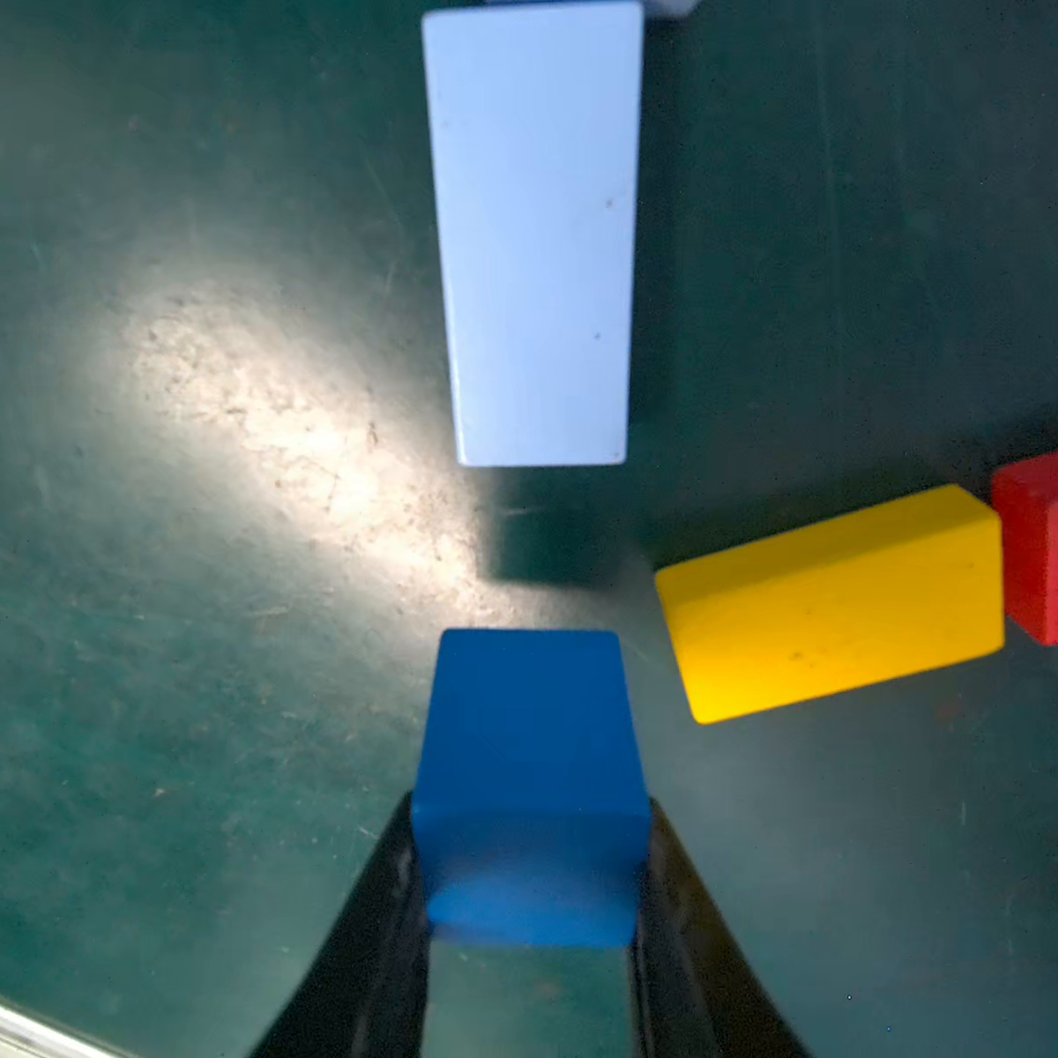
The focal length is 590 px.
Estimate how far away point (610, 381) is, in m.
0.094
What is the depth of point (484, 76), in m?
0.078
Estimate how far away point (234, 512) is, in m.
0.121
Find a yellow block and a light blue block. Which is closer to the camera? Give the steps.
Yellow block: at (844, 604), depth ≈ 10.8 cm
Light blue block: at (532, 71), depth ≈ 7.8 cm
Depths: 7.8 < 10.8
Closer to the camera: light blue block
